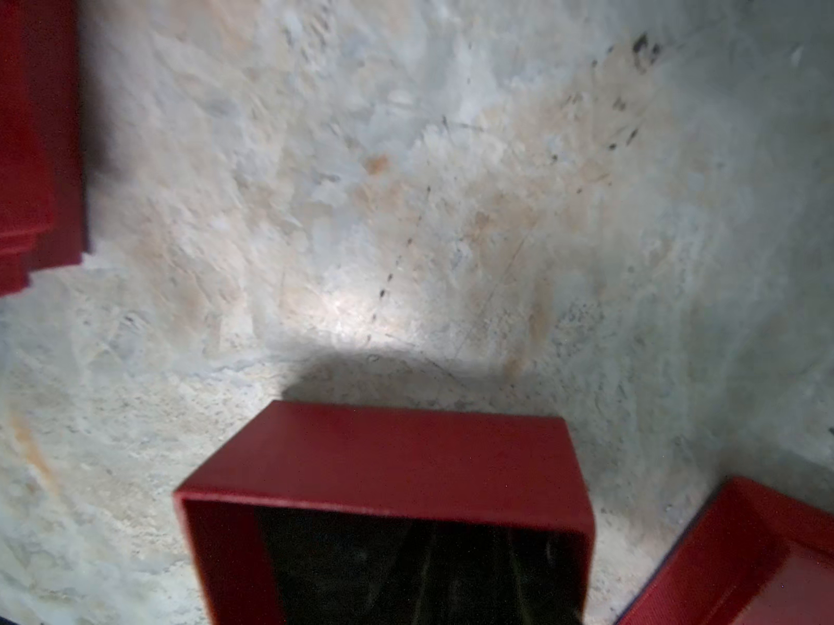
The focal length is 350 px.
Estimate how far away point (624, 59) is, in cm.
6.7
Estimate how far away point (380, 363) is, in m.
0.092
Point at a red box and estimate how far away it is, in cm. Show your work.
Position in the image: (487, 470)
Endpoints: (179, 518), (586, 494)
Apparent size = √((586 - 179)² + (518 - 494)²) = 408 px
Actual size ≈ 8.2 cm
Distance from the camera = focal length × actual size / apparent size = 350 × 8.2 / 408 = 7.0 cm
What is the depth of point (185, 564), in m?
0.123
